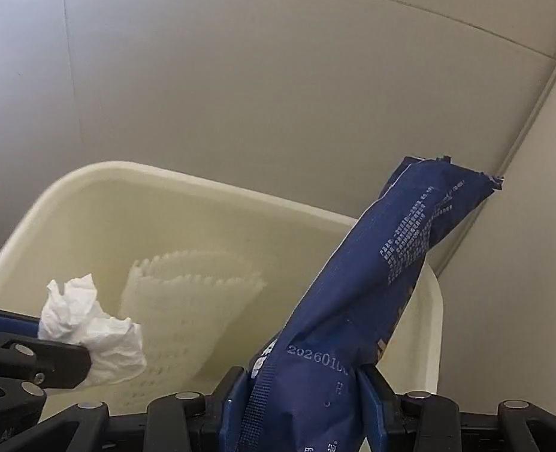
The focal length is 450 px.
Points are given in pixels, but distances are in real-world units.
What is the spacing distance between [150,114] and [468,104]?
227 mm

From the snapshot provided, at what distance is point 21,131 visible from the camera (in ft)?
1.119

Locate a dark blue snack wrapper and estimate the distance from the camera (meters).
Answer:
(361, 287), 0.112 meters

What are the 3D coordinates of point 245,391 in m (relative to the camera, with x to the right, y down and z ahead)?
(-0.009, 0.042, 0.108)

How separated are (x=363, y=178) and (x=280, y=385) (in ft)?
0.826

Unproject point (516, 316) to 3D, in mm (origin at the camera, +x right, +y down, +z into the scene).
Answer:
(156, 57, 257)

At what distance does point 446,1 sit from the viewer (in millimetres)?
229

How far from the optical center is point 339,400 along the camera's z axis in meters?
0.104

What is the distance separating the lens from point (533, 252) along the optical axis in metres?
0.253

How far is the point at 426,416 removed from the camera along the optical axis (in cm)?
8.0

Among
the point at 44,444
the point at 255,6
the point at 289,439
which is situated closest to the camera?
the point at 44,444

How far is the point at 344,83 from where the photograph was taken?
28.1 cm

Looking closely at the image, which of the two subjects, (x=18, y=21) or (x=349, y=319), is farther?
(x=18, y=21)

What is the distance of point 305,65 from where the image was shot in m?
0.276

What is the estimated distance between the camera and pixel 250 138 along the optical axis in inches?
12.75

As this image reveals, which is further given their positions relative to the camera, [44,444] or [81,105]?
[81,105]

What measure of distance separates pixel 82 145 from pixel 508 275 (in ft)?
1.137

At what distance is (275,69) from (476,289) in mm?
224
